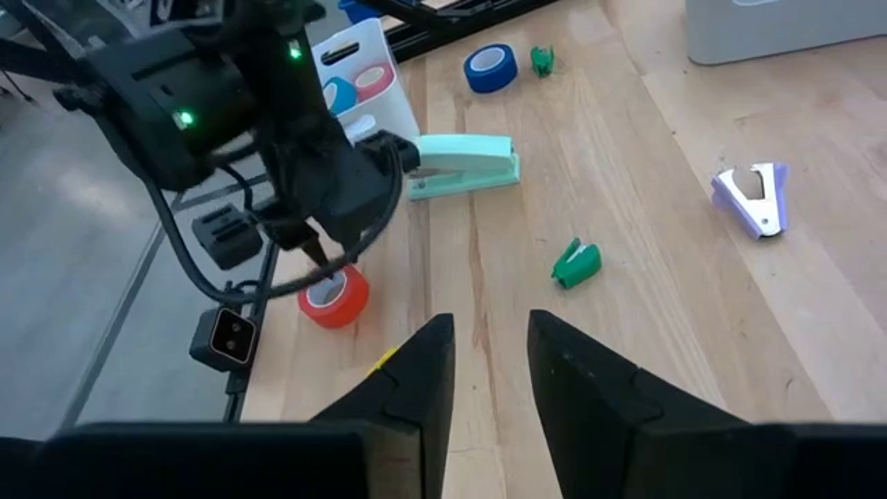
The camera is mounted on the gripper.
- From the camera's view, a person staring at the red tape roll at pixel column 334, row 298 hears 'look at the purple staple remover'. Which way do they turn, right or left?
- right
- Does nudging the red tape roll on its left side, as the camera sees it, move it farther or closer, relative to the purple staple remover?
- closer
